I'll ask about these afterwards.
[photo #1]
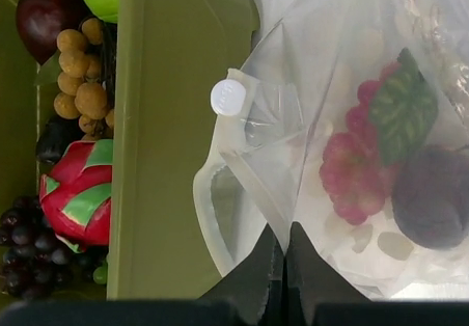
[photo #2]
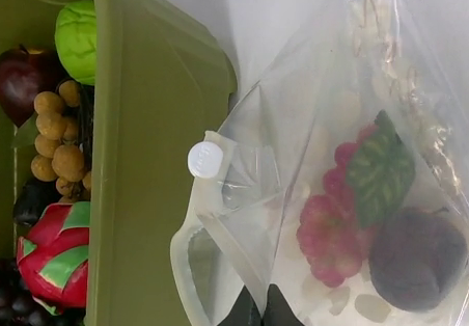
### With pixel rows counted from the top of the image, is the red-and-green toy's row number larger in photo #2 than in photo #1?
Yes

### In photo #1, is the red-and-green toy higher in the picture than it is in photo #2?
Yes

